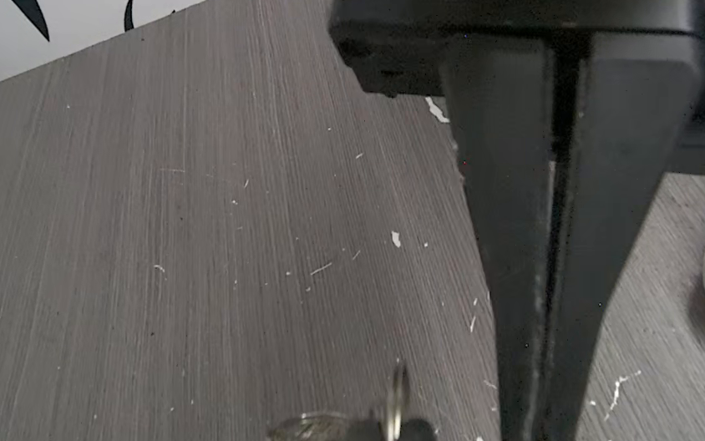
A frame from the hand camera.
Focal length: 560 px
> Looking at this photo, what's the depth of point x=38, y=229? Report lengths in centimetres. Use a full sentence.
The depth of point x=38, y=229 is 52.6 cm.
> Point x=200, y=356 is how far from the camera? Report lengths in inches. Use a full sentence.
Looking through the camera, point x=200, y=356 is about 15.9 in away.
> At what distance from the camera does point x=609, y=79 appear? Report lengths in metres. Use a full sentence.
Point x=609, y=79 is at a depth of 0.093 m.
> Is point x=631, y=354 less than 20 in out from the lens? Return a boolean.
True
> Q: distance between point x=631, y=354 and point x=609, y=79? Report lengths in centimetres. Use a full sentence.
Point x=631, y=354 and point x=609, y=79 sit about 26.3 cm from each other.
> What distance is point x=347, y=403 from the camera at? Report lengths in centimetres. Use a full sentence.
In camera coordinates, point x=347, y=403 has a depth of 35.5 cm.
